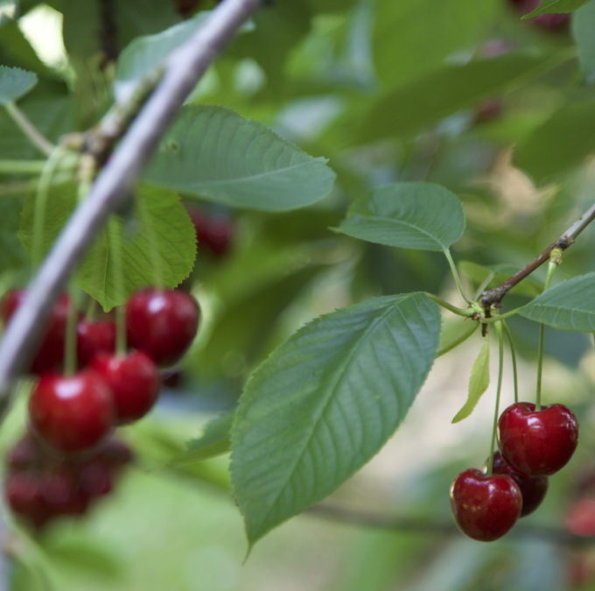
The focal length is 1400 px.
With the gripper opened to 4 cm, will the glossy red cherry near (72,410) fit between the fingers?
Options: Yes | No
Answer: Yes
